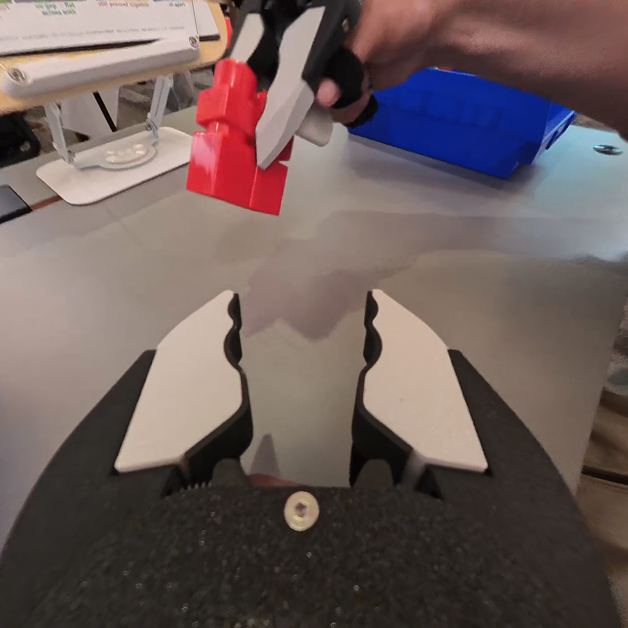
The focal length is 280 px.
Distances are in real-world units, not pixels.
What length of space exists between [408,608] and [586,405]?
0.764 feet

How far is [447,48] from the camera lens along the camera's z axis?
23.0cm

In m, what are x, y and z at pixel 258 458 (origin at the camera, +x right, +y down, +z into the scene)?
(-0.035, 0.090, 0.178)

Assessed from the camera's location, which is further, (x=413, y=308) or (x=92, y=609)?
(x=413, y=308)

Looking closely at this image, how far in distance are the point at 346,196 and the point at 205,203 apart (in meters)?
0.18

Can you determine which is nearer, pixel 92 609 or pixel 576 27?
pixel 92 609

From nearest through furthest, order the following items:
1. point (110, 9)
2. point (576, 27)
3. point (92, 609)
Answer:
point (92, 609) < point (576, 27) < point (110, 9)

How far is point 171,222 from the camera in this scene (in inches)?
13.18

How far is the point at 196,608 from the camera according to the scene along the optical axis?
3.9 cm

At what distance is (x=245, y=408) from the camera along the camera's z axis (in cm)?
7.1

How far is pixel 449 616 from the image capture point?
3.9 centimetres

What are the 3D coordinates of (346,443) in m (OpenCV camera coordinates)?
(0.020, 0.082, 0.184)

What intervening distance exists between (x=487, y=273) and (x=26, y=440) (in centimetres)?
38.8

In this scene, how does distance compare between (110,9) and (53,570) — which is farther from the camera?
(110,9)

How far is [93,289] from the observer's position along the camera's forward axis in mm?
268

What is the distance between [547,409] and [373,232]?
21.8cm

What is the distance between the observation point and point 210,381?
7.8 centimetres

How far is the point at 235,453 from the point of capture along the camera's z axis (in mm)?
73

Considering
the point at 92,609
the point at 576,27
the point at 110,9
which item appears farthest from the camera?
the point at 110,9

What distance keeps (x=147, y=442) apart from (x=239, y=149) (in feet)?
0.61

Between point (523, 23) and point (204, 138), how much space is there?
24.4 cm

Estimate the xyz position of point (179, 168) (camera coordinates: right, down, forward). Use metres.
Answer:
(-0.204, -0.221, 0.421)

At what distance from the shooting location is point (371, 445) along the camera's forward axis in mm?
73
